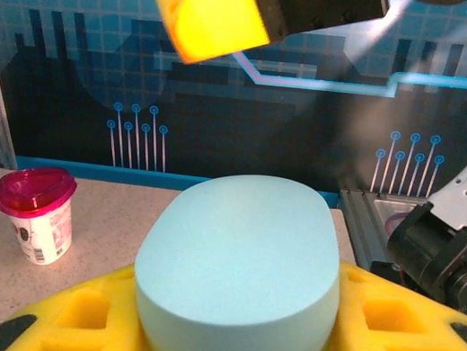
> To centre the pink-lidded cup in the photo, should the pink-lidded cup be slid right or left, as seen from the camera?
right
> Would the pink-lidded cup survive a crop that discards the left half of the image?
no
